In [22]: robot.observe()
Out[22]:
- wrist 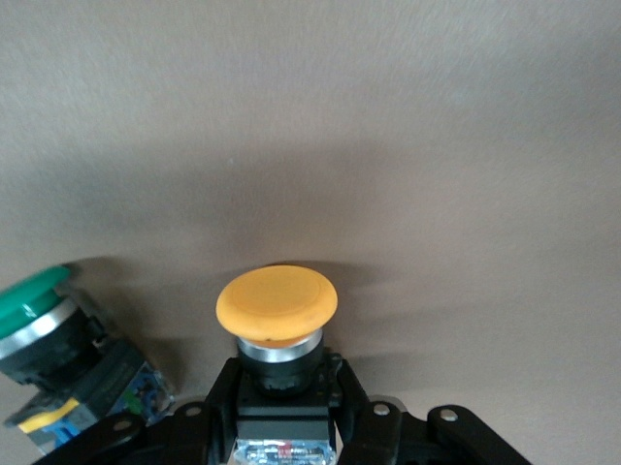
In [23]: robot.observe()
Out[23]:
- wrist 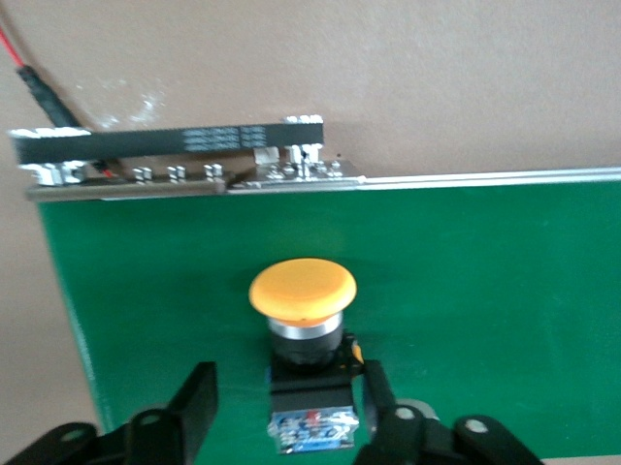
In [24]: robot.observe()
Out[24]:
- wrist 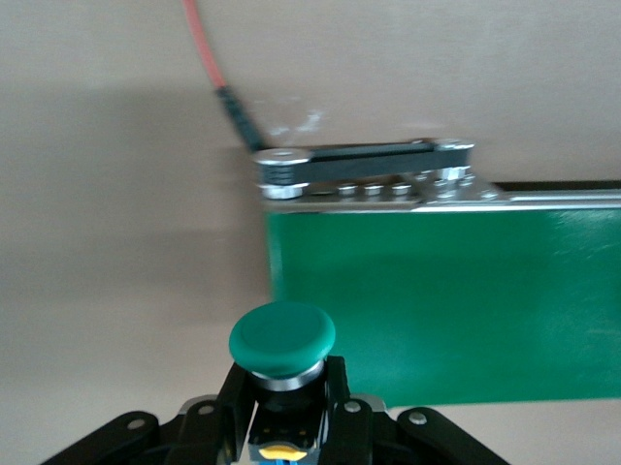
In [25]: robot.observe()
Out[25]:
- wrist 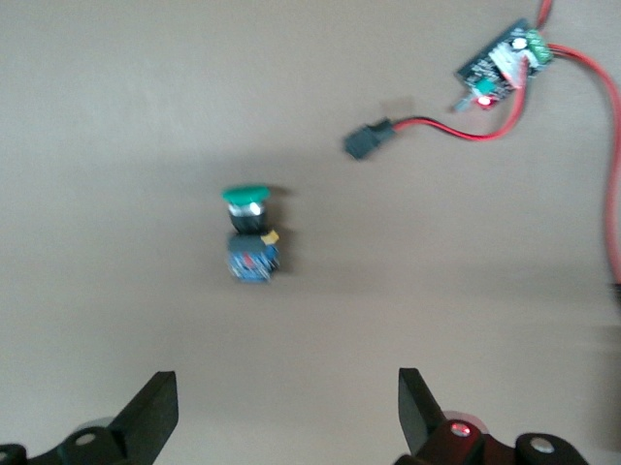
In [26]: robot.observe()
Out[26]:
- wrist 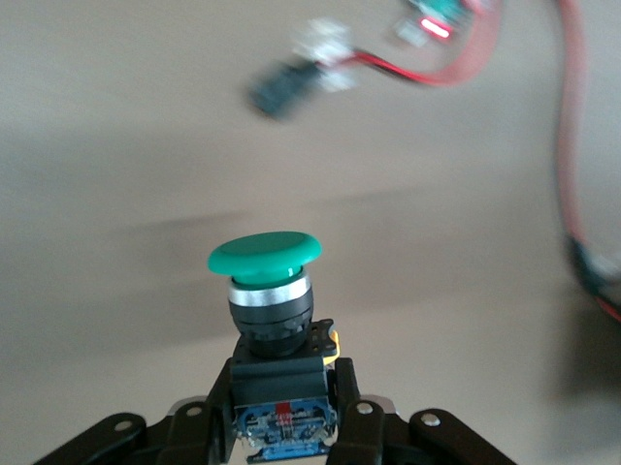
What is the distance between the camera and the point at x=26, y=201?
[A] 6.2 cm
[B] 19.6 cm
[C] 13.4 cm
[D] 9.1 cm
B
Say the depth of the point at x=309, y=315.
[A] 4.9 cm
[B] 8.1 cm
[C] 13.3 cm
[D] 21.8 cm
C
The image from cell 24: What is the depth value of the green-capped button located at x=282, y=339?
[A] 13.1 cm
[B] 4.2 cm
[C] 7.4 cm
A
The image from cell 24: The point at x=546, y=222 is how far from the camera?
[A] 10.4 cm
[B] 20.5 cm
B
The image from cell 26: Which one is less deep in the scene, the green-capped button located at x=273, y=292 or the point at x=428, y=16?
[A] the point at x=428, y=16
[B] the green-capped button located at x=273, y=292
B
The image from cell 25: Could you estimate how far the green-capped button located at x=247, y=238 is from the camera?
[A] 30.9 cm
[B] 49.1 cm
A
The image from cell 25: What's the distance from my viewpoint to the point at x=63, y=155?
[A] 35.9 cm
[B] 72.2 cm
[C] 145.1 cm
A
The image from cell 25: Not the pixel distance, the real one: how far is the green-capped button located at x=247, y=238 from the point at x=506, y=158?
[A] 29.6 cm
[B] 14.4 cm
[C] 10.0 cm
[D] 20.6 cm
D
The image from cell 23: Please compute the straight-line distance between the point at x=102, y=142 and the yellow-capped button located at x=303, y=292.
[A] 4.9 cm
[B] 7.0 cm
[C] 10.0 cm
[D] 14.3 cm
C
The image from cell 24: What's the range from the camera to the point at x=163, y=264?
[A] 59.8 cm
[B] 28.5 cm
B
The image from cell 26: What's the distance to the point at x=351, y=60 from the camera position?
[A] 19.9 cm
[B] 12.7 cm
A
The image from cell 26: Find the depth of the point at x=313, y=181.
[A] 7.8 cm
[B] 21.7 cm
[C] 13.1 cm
B
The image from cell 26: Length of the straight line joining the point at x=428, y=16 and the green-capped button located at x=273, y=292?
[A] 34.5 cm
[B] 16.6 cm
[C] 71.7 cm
B
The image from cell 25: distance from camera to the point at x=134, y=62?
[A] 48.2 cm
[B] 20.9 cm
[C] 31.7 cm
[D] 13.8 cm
C
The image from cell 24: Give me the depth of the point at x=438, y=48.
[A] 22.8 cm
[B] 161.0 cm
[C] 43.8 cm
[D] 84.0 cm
A
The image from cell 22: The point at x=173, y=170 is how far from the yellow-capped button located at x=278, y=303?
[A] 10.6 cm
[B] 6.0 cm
B
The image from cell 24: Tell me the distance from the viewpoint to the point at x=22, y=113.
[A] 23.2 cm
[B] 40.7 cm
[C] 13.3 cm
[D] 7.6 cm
A
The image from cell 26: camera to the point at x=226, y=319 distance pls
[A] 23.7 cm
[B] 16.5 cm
A
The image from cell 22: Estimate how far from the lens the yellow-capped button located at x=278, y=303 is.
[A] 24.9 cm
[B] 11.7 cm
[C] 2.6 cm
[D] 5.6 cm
B
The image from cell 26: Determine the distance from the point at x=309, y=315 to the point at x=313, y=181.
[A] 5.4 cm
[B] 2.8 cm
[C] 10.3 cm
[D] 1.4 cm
C
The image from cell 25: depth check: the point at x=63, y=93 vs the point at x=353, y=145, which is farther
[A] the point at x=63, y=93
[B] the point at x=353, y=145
A
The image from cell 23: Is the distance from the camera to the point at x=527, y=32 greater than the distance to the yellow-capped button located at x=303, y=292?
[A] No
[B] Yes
B
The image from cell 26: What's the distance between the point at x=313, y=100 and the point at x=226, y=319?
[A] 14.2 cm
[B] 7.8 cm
A
